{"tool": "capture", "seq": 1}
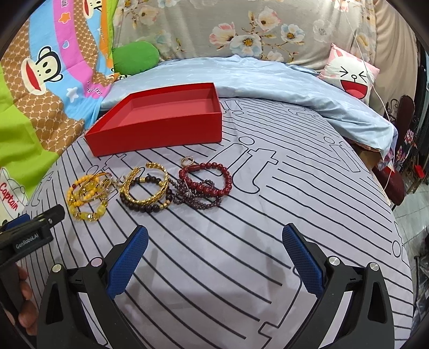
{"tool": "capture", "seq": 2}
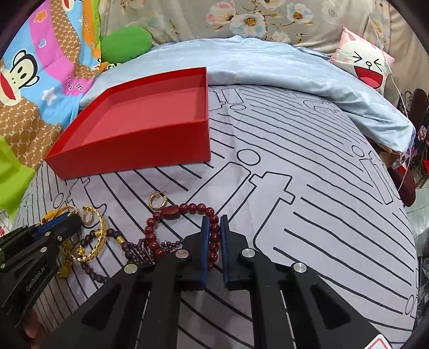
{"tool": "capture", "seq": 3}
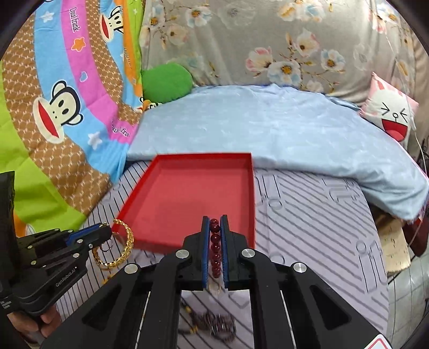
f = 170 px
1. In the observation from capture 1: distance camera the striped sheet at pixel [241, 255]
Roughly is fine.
5 in.
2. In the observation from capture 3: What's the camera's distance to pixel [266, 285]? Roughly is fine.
2 in.
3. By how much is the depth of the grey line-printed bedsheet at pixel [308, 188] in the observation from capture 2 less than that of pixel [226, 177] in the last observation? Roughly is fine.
9 in.
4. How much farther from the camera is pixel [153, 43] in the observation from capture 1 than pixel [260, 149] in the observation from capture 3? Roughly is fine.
16 in.
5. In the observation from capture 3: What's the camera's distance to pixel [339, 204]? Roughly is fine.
11 in.
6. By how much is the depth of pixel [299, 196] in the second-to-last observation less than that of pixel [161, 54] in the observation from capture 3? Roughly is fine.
27 in.
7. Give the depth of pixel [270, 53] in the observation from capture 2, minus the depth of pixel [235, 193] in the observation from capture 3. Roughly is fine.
7 in.
